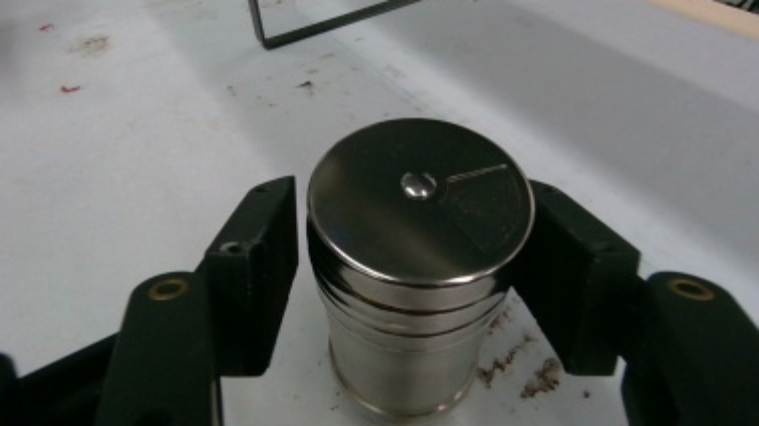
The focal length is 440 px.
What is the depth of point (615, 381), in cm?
12.9
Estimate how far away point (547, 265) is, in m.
0.081
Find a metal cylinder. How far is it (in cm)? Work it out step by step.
Position in the image: (421, 201)
Opposite edges: (309, 230), (499, 299)
Size in the image = sqrt((499 - 309)**2 + (299 - 230)**2) = 202 px
True size ~ 3.4 cm
Distance = focal length * true size / size in the image = 440 * 3.4 / 202 = 7.4 cm
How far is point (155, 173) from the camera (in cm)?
19.7
